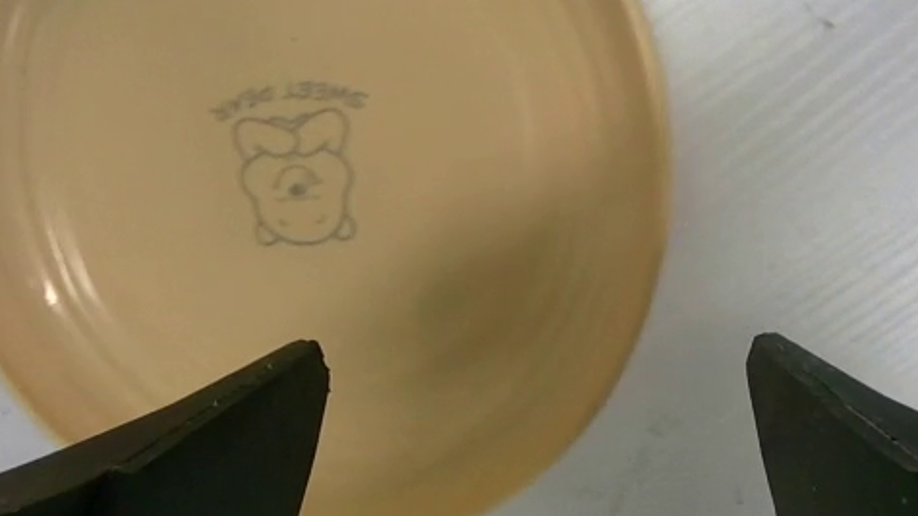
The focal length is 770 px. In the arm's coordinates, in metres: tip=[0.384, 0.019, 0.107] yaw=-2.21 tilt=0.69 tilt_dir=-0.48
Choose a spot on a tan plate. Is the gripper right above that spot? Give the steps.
Tan plate: at (298, 66)
Going straight down, the gripper lands at: (567, 291)
Offset right in the image ≈ -0.069 m
Offset up in the image ≈ 0.057 m
Image right, in the arm's axes = (cos(yaw), sin(yaw)) = (cos(-2.21), sin(-2.21)) = (-0.597, -0.803)
Image up, in the arm's axes = (-sin(yaw), cos(yaw)) = (0.803, -0.597)
Move = offset right × image right + offset up × image up = -0.069 × (-0.597, -0.803) + 0.057 × (0.803, -0.597) = (0.087, 0.021) m
New position = tip + move = (0.384, 0.019) + (0.087, 0.021) = (0.471, 0.040) m
Distance to move = √(0.087² + 0.021²) = 0.089 m
Lined up (within 0.02 m)? 0.089 ≥ 0.02, so no
